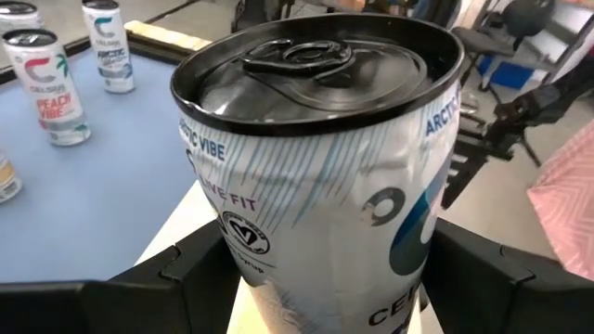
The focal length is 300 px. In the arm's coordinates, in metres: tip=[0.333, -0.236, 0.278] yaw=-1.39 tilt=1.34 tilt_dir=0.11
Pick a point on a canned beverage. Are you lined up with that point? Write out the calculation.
Canned beverage: pixel (318, 123)
Where the gripper would land if lowered straight down: (327, 222)
Offset right in the image ≈ -0.021 m
Offset up in the image ≈ -0.036 m, after correcting for the viewing angle (in raw pixels, the point is above the landing spot)
Image right, in the arm's axes = (cos(yaw), sin(yaw)) = (cos(-1.39), sin(-1.39)) = (0.180, -0.984)
Image up, in the arm's axes = (-sin(yaw), cos(yaw)) = (0.984, 0.180)
Move = offset right × image right + offset up × image up = -0.021 × (0.180, -0.984) + (-0.036) × (0.984, 0.180) = (-0.039, 0.014) m
Goal = tip + move = (0.333, -0.236) + (-0.039, 0.014) = (0.294, -0.222) m
Length of the move = √((-0.039)² + 0.014²) = 0.041 m
Lined up (within 0.02 m)? 0.041 ≥ 0.02, so no
